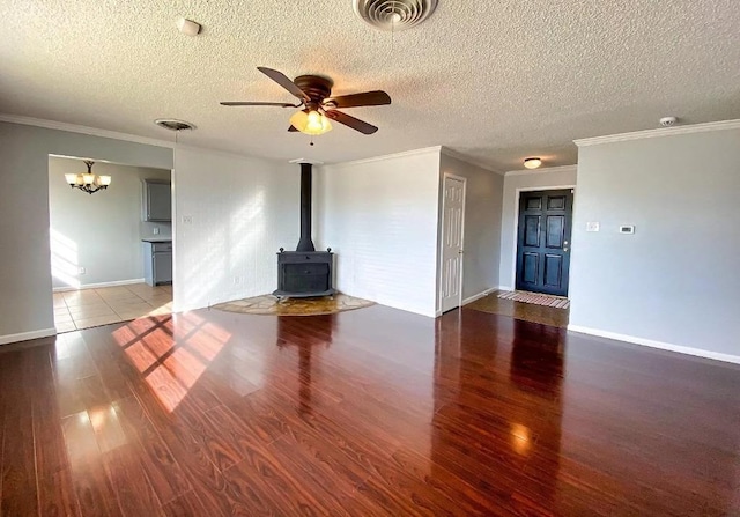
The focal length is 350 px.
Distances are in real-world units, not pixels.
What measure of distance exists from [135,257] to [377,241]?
5.09 m

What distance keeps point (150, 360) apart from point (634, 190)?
212 inches

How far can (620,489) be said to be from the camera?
1.79m

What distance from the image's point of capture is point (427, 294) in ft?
16.7

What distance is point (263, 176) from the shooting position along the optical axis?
19.5 ft

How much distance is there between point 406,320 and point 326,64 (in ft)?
11.0

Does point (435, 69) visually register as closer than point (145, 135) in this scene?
Yes

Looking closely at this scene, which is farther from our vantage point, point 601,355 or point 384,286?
point 384,286

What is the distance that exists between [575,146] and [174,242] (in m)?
5.63

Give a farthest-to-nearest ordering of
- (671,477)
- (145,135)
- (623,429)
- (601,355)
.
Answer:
(145,135), (601,355), (623,429), (671,477)

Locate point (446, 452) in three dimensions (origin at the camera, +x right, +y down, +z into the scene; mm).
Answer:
(453, 1144, 2053)

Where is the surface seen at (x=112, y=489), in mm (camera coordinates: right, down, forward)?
(-1275, 1146, 1728)

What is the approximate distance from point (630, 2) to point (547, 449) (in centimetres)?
243

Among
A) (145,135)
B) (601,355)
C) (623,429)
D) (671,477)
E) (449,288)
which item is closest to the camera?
(671,477)

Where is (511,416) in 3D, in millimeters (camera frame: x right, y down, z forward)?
(992, 1110, 2441)

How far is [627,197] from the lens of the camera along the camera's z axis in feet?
13.1

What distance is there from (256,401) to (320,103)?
227 cm

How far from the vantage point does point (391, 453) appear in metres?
2.04

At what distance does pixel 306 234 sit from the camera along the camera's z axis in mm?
6164

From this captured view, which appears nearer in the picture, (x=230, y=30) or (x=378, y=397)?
(x=230, y=30)

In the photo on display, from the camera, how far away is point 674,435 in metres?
2.26

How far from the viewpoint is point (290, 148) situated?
197 inches

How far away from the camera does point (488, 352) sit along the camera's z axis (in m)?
3.68
